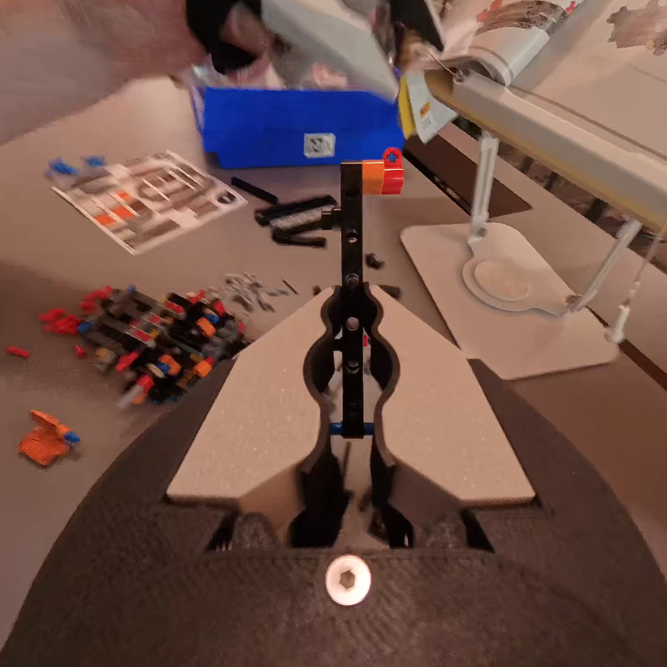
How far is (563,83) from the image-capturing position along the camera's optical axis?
25.5 cm

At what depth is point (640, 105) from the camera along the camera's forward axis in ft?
0.740

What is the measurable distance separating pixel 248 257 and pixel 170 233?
0.299ft

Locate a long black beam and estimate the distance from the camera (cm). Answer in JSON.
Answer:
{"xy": [352, 245], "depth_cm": 13.5}

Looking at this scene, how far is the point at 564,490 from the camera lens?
0.064 metres

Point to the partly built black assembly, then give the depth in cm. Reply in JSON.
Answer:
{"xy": [159, 336], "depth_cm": 29.5}

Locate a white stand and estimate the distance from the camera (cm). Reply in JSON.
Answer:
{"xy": [509, 312], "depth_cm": 37.4}

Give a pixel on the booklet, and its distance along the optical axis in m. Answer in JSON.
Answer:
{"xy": [629, 24], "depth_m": 0.238}

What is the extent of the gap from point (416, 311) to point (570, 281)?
8.10 inches

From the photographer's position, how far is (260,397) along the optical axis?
0.276 ft

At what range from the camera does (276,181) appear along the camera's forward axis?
49.8 centimetres

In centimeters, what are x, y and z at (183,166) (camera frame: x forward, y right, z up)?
(49.1, -19.5, 22.0)

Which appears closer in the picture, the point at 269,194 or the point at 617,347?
the point at 617,347

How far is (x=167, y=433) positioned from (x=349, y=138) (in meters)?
0.529

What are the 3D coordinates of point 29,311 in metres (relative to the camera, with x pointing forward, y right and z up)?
(0.327, -0.254, 0.020)

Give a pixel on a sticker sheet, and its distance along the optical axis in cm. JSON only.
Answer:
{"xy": [149, 197], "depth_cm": 44.2}

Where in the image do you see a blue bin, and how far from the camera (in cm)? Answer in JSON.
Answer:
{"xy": [293, 124], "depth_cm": 47.5}

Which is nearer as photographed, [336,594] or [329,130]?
[336,594]

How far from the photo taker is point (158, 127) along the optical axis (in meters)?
0.558

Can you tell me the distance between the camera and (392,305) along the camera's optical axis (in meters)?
0.116

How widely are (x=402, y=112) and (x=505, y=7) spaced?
16.3 cm

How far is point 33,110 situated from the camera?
24.8 cm

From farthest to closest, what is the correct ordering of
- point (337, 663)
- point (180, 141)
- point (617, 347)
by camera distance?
point (180, 141), point (617, 347), point (337, 663)
